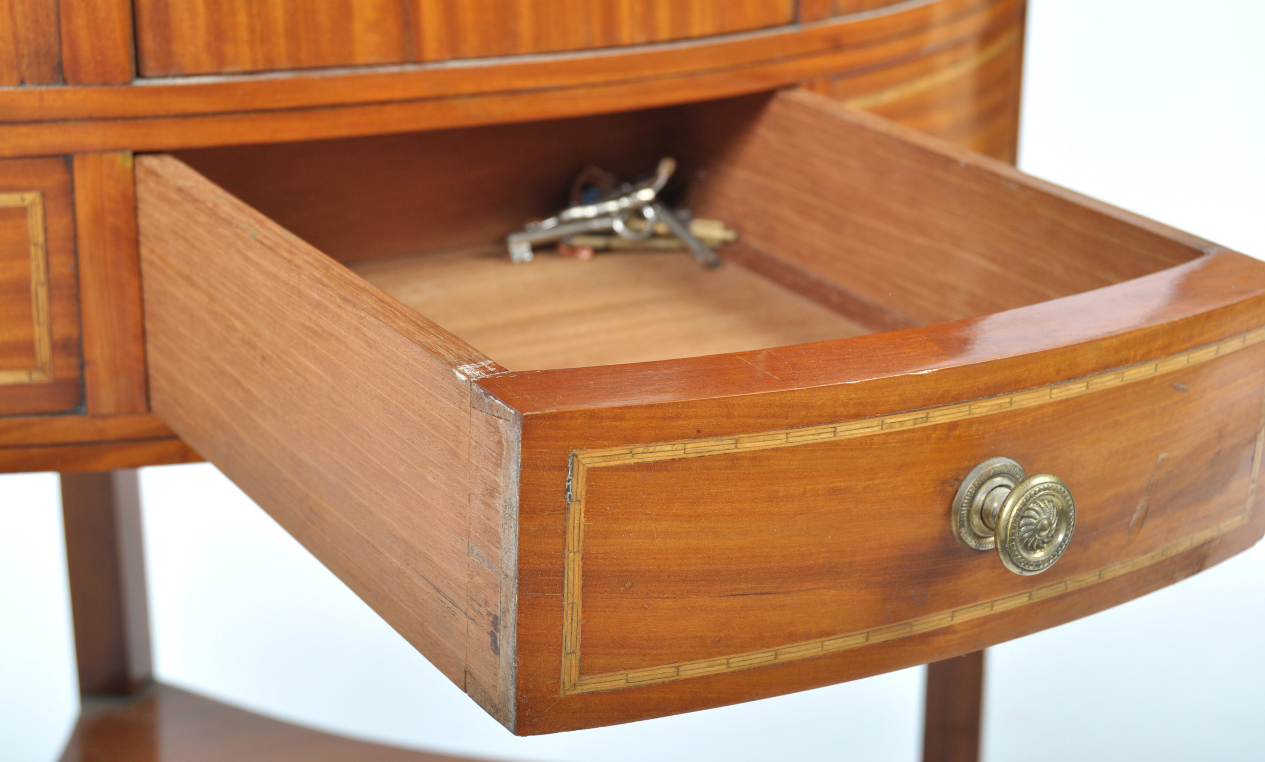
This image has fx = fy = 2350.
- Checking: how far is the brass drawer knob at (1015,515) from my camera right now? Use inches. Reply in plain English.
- The estimated depth of the brass drawer knob at (1015,515) from the camera is 30.0 inches.
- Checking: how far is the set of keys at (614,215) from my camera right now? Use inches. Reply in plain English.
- The photo places the set of keys at (614,215) at a depth of 41.5 inches.
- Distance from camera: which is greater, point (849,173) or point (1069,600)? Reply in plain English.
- Given point (849,173) and point (1069,600), the farther one from the lens is point (849,173).
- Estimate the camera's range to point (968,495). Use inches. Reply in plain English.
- The camera's distance to point (968,495) comes out to 30.1 inches.
